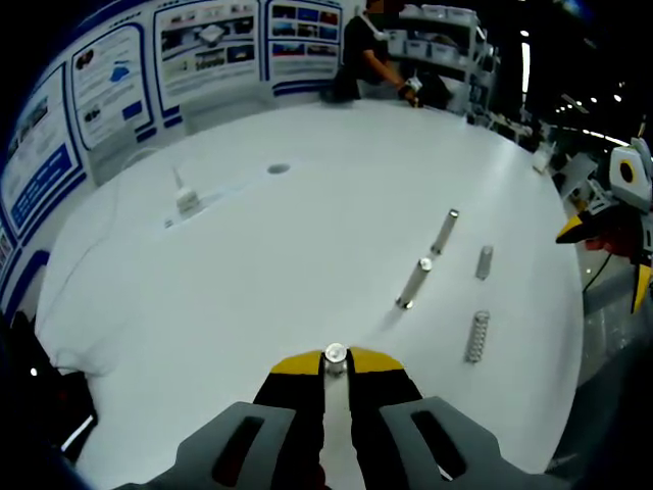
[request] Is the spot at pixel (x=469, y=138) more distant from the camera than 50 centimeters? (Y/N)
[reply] Y.
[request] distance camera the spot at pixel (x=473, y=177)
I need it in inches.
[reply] 15.8 inches.
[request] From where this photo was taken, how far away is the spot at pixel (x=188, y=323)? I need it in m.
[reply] 0.168 meters.
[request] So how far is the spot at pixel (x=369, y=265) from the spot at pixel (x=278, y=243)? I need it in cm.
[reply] 10.5 centimeters.
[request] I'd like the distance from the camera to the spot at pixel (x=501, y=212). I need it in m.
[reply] 0.309 meters.
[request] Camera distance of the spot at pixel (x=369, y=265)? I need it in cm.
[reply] 22.2 centimeters.
